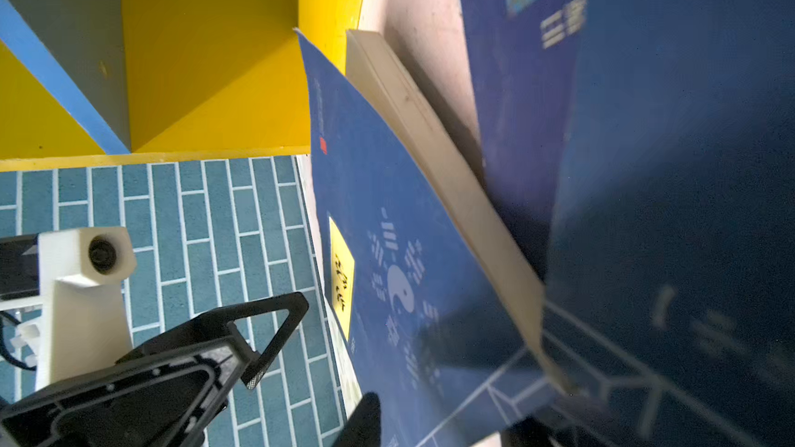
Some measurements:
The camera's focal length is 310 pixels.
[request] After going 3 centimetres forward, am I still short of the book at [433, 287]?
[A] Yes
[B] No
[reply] [B] No
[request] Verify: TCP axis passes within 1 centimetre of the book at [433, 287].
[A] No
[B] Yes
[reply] [A] No
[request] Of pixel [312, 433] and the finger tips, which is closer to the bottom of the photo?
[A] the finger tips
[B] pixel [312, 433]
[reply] [B] pixel [312, 433]
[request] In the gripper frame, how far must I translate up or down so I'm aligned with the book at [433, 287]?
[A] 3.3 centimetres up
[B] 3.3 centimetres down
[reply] [A] 3.3 centimetres up
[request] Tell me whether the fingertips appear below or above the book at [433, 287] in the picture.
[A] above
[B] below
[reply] [B] below
